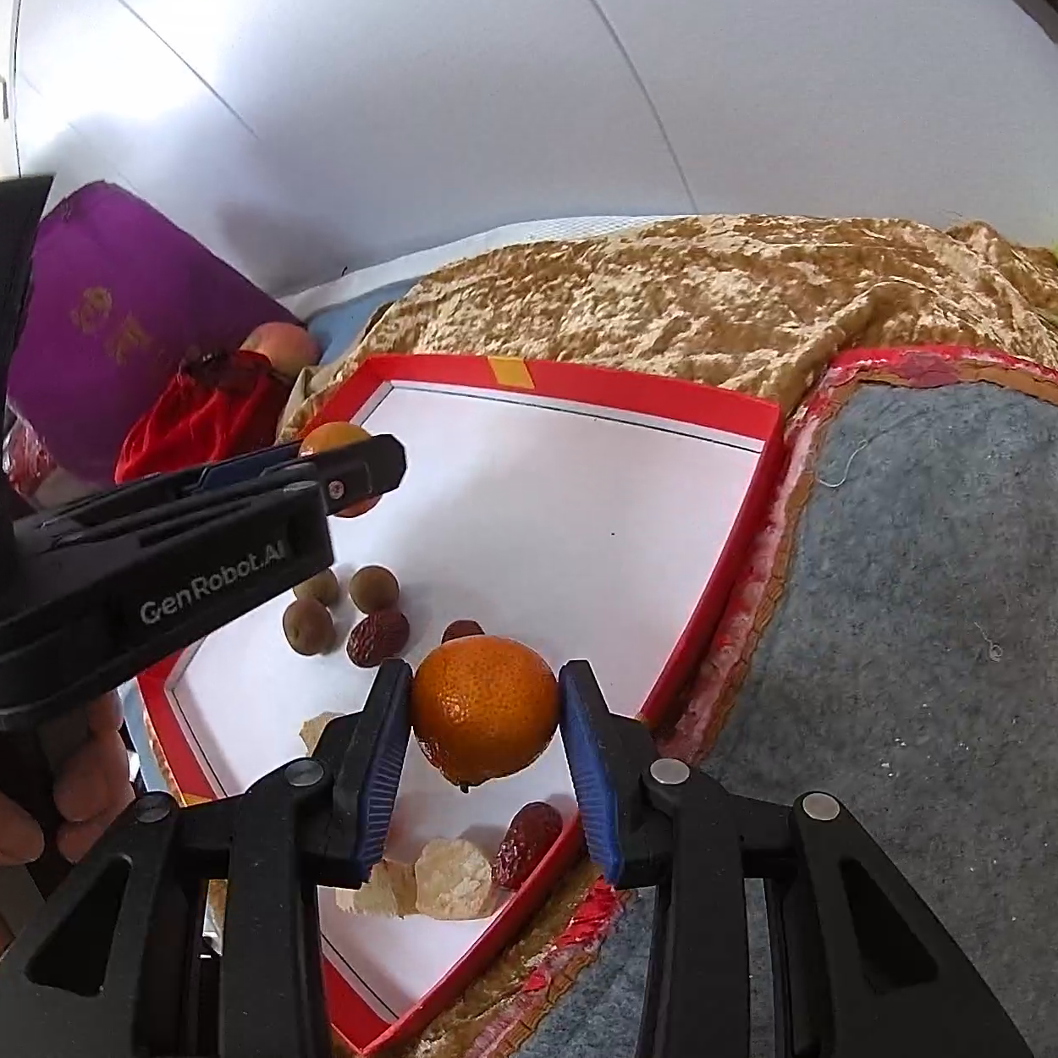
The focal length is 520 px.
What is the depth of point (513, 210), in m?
0.36
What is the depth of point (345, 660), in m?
0.23
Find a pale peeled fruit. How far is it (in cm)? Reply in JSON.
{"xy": [456, 888], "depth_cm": 13.6}
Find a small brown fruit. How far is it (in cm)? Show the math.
Location: (310, 631)
Edges: (300, 599), (316, 653)
Apparent span = sqrt((316 - 300)^2 + (653 - 599)^2) = 56 px
True span: about 2.5 cm
Depth = focal length * true span / apparent span = 520 * 2.5 / 56 = 23.2 cm
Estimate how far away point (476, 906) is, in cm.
13.1
